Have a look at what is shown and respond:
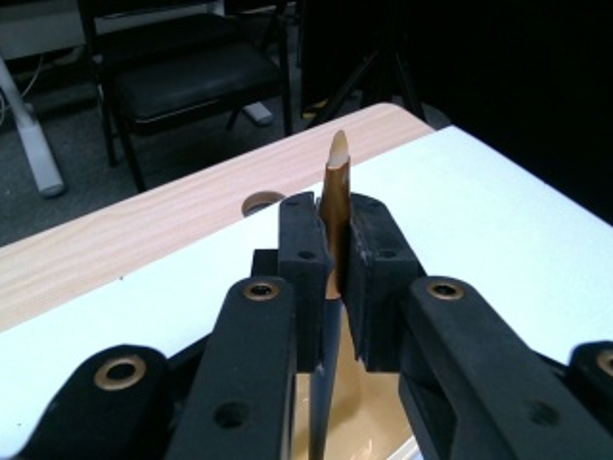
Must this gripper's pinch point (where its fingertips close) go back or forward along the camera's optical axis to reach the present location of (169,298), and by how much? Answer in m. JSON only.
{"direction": "forward", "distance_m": 0.205}

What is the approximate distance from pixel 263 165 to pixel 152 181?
0.960 meters

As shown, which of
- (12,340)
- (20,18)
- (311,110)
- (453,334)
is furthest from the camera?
(311,110)

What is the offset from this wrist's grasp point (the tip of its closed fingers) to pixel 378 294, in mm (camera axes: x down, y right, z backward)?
(17, 10, 25)

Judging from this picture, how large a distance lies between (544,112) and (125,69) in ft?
3.363

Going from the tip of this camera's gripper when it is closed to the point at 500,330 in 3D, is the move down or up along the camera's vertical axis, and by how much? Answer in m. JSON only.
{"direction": "down", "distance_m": 0.020}

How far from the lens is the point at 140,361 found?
0.061m

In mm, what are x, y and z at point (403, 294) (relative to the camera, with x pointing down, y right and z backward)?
(13, 19, -82)

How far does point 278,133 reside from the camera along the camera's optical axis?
4.958 ft

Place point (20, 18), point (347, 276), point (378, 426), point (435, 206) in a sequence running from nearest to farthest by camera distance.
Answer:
point (347, 276) → point (378, 426) → point (435, 206) → point (20, 18)

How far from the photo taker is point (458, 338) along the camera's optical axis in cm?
6.2

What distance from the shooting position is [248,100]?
38.64 inches

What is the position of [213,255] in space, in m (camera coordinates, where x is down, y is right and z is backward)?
(0.021, -0.076, -0.341)

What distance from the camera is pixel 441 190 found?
1.350 feet

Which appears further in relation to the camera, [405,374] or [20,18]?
[20,18]

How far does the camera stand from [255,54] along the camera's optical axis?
1.008 m

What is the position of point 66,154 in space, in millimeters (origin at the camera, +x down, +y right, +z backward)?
(-251, -799, -1366)

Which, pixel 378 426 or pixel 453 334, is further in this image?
pixel 378 426

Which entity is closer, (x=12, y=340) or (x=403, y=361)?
(x=403, y=361)

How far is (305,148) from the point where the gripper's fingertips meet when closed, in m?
0.377

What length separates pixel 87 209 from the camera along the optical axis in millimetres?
1219

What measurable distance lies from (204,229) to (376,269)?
1.065ft

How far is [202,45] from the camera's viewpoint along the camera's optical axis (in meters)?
1.021

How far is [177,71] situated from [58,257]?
0.702 metres

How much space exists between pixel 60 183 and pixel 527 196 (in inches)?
49.57

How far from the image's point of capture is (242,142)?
1.458m

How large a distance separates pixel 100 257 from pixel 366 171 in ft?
0.857
